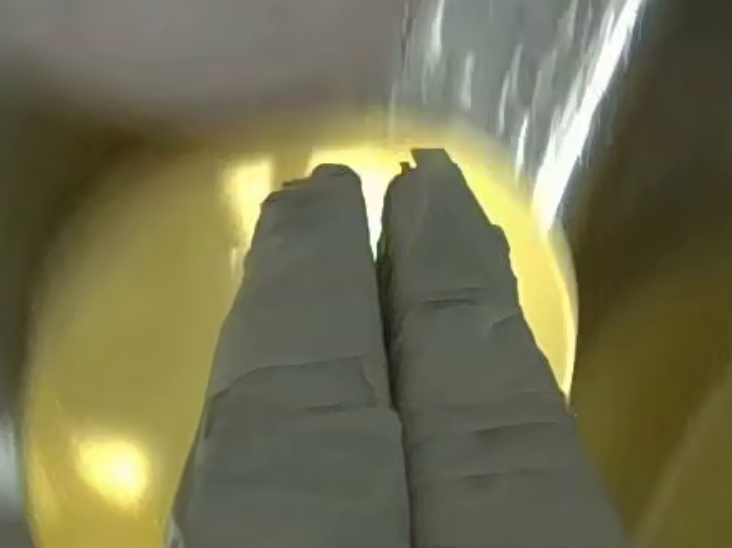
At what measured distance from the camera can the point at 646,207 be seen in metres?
0.290

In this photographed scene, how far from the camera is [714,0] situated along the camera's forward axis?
10.97 inches

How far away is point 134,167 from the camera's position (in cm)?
23.0

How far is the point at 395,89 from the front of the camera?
258mm

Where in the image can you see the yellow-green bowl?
(177, 368)
